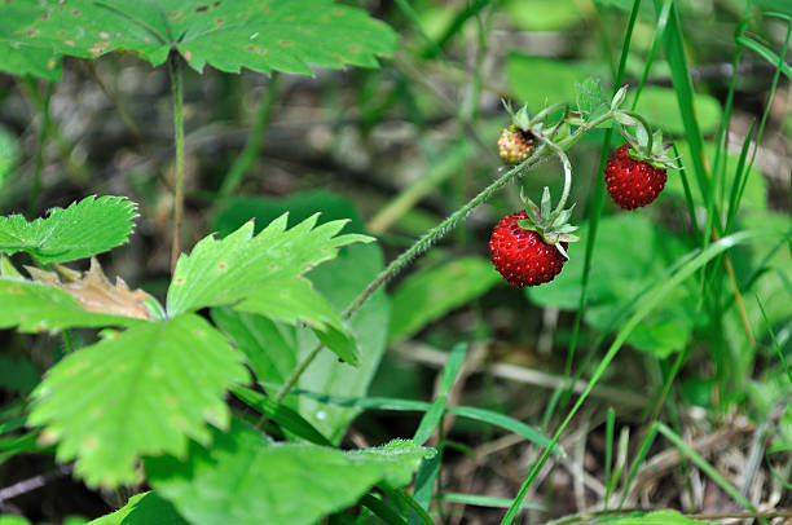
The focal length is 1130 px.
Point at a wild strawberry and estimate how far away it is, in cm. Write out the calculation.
Pixel: (532, 243)
Edge pixels: (504, 277), (570, 208)
Size in pixels = sqrt((570 - 504)**2 + (277 - 208)**2) = 95 px
Actual size ~ 1.5 cm
Distance = focal length * actual size / size in pixels = 1130 * 1.5 / 95 = 17.8 cm
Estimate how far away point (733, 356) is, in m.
0.24
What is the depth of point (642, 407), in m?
0.25
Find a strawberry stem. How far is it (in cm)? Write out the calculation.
Pixel: (451, 225)
Edge pixels: (259, 422), (611, 111)
Size in pixels = sqrt((611 - 259)**2 + (422 - 111)**2) = 470 px
Actual size ~ 7.5 cm
Distance = focal length * actual size / size in pixels = 1130 * 7.5 / 470 = 18.0 cm
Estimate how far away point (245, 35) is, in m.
0.22
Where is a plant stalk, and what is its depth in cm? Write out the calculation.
Pixel: (179, 155)
Edge pixels: (174, 272), (176, 54)
Size in pixels = sqrt((176 - 174)**2 + (272 - 54)**2) = 218 px
Actual size ~ 4.1 cm
Distance = focal length * actual size / size in pixels = 1130 * 4.1 / 218 = 21.3 cm
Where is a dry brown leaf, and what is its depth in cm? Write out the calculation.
Pixel: (96, 290)
Edge pixels: (26, 267), (152, 317)
Size in pixels = sqrt((152 - 26)**2 + (317 - 267)**2) = 136 px
Actual size ~ 2.0 cm
Distance = focal length * actual size / size in pixels = 1130 * 2.0 / 136 = 16.6 cm
